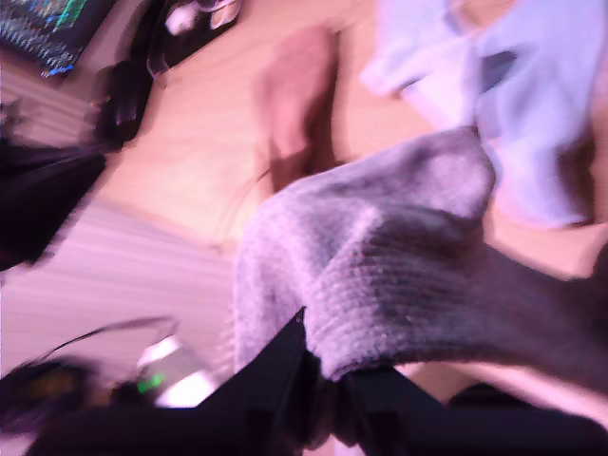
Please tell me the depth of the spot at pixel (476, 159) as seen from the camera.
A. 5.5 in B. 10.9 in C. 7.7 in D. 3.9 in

A. 5.5 in

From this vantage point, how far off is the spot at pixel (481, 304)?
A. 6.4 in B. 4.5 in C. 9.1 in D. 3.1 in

B. 4.5 in

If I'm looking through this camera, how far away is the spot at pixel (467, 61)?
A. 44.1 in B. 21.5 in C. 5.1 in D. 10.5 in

D. 10.5 in

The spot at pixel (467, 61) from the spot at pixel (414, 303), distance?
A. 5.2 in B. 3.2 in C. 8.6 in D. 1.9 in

C. 8.6 in

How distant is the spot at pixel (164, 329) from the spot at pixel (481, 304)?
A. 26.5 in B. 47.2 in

B. 47.2 in

